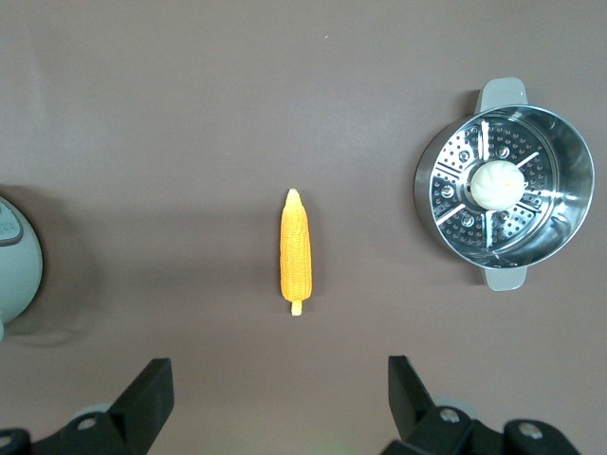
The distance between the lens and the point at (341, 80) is 57.2 centimetres.
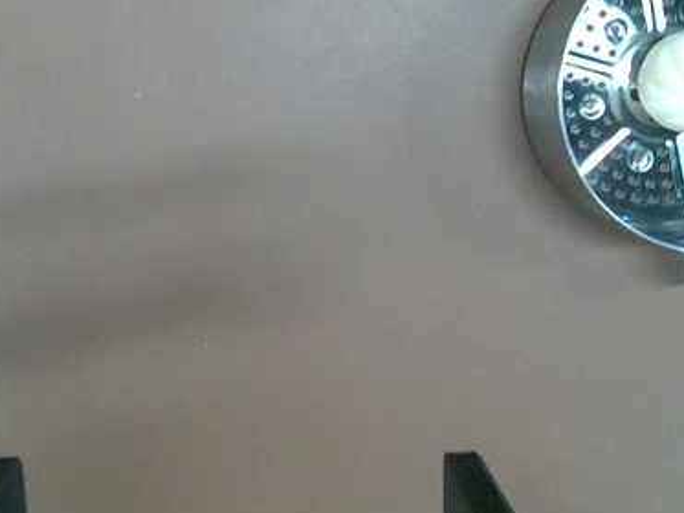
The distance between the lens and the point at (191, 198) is 57.3 centimetres.
